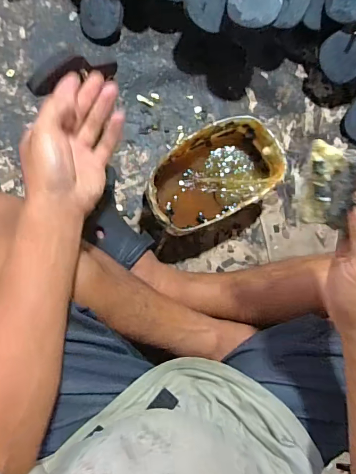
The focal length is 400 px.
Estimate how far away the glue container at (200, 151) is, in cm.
61.5
